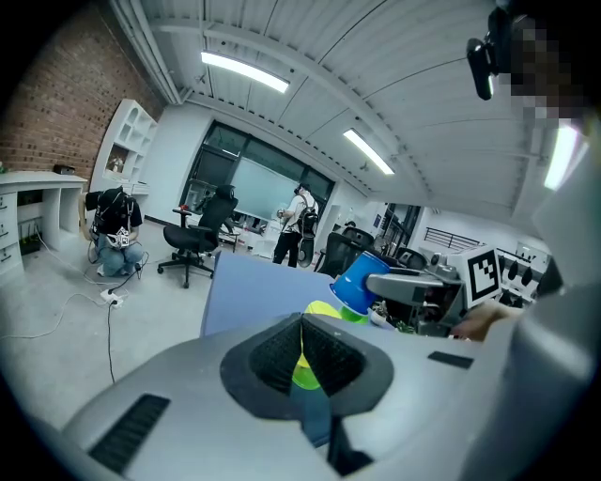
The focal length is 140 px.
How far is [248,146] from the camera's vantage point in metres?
2.951

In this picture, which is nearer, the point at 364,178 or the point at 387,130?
the point at 387,130

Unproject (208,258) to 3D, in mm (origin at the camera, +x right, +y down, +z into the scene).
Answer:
(-1404, 258, 2011)

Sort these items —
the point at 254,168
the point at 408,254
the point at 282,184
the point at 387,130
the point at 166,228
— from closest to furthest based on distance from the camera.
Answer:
1. the point at 408,254
2. the point at 166,228
3. the point at 387,130
4. the point at 254,168
5. the point at 282,184

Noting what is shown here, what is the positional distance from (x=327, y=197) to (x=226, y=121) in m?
3.294

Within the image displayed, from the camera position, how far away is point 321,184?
3.925m

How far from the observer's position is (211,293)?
1.118 ft

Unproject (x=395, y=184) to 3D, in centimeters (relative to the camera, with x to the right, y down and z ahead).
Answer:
(242.9, -144.4, 297.8)

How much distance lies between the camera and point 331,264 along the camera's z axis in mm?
1396

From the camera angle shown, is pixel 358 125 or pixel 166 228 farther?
pixel 358 125

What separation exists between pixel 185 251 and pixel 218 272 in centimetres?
152.8

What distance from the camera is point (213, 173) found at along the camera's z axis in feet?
9.281

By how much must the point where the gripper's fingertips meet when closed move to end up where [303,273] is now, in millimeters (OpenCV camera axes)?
(24, 129, 697)

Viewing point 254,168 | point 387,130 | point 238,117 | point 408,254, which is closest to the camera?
point 408,254

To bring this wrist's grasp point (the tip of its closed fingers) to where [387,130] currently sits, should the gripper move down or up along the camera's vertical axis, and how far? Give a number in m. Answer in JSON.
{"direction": "up", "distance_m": 1.730}

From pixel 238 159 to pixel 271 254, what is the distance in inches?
93.90

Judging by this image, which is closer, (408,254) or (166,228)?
(408,254)

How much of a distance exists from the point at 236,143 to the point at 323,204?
111.50 inches

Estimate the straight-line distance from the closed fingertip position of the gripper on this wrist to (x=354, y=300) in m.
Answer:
0.105

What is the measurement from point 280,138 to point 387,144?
2213 millimetres

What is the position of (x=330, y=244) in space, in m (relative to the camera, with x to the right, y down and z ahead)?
(0.314, 0.022, 1.373)

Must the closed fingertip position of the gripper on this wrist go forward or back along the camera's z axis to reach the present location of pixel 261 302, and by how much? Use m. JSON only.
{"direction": "forward", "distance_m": 0.294}

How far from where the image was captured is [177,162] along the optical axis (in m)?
2.140

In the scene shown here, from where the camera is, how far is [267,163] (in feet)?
10.655

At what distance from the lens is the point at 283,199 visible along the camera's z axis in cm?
363.7

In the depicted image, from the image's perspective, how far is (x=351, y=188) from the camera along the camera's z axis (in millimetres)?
3863

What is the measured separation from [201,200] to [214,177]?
641 millimetres
